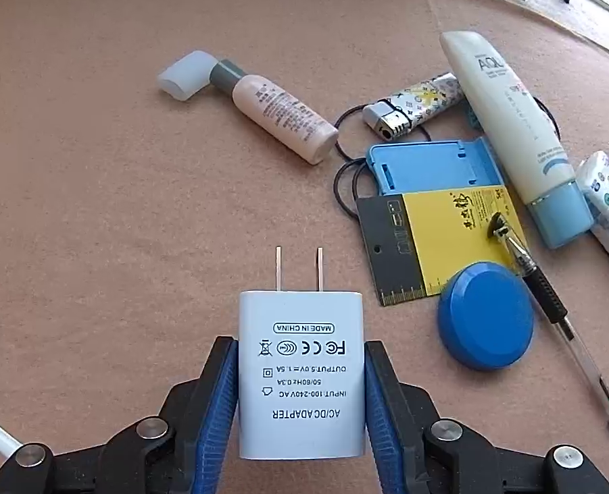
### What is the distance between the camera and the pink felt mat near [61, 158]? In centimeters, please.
I'd say 16.8 centimeters.

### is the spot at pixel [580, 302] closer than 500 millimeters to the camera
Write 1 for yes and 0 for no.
1

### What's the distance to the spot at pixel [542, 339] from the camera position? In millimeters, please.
About 185 millimeters.

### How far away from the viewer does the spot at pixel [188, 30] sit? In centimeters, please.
Depth: 22.0 centimeters.

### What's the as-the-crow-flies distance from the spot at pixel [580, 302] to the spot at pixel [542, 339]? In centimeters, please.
Just about 4.2 centimeters.

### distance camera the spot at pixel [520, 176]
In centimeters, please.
I'd say 20.2 centimeters.

